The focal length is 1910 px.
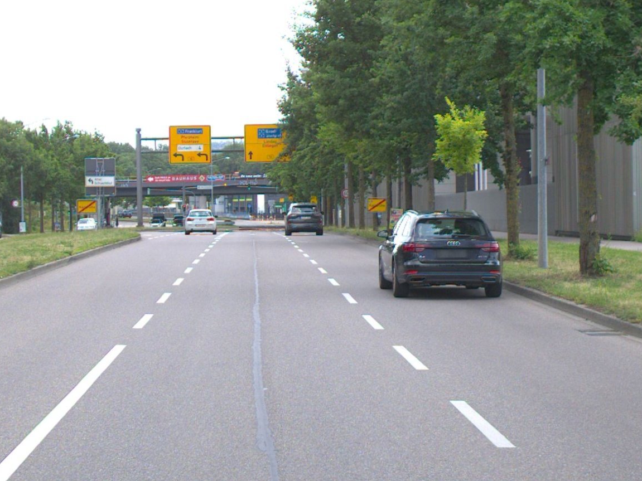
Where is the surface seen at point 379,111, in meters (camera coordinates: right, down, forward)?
(2.18, -4.84, 71.91)

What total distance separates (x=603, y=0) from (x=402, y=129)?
38179mm

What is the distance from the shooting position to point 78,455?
11507 millimetres

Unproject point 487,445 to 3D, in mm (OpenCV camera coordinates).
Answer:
(1065, 1306, 12300)

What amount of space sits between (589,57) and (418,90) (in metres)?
31.8

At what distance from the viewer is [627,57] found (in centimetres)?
3219

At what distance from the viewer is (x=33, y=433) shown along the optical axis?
1252cm

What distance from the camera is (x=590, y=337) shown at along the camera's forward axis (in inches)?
878

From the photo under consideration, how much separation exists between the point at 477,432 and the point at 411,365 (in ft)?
17.5

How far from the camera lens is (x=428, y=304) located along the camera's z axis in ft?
94.5

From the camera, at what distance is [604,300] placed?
27.2 m

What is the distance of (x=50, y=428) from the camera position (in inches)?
510

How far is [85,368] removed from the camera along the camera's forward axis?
1769 cm

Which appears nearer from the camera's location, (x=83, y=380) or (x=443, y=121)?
(x=83, y=380)

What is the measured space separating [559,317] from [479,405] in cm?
1106

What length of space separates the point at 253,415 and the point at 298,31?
59.9 metres

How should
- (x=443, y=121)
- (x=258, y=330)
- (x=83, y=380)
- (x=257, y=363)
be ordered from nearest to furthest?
(x=83, y=380)
(x=257, y=363)
(x=258, y=330)
(x=443, y=121)

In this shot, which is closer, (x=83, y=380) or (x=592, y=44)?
(x=83, y=380)

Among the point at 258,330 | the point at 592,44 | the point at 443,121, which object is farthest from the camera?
the point at 443,121

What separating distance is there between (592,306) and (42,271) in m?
13.9

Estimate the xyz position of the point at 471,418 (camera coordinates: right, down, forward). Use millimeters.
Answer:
(1076, 1270, 13728)

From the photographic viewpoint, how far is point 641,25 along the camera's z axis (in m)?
32.2

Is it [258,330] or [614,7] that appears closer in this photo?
[258,330]
